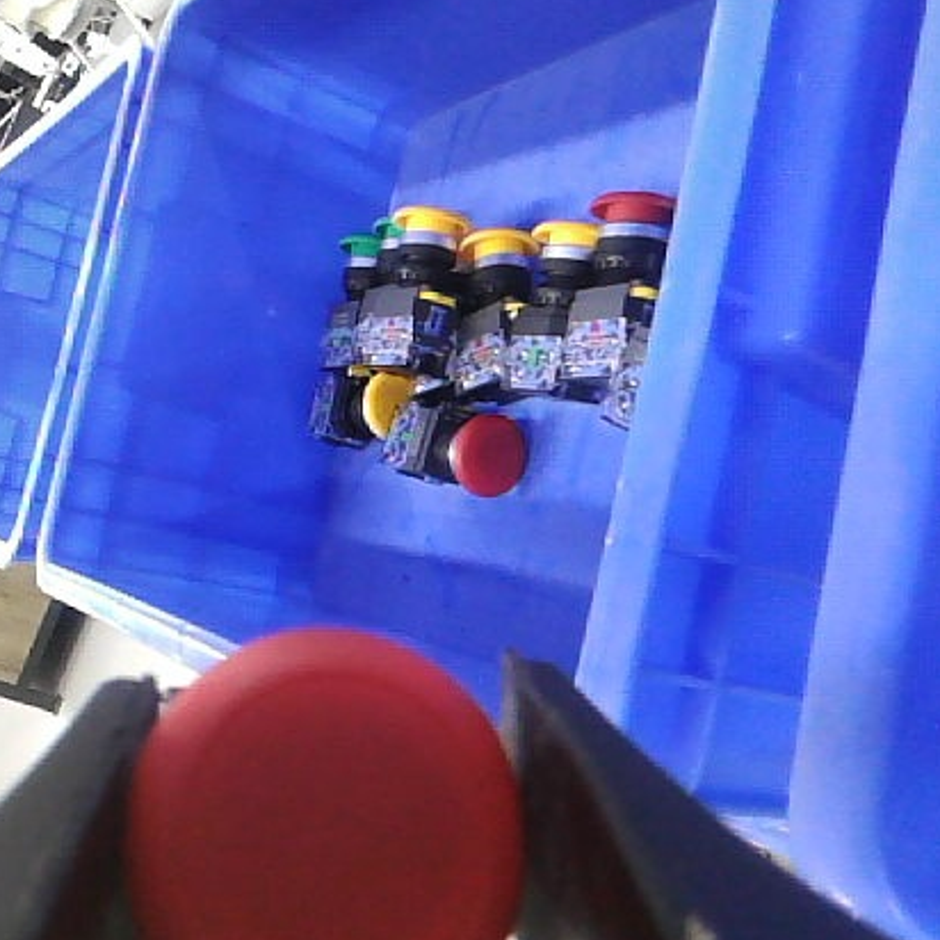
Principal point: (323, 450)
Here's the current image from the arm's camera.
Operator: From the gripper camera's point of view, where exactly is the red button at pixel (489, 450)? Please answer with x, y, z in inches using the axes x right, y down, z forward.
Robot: (3.0, 0.0, 20.0)
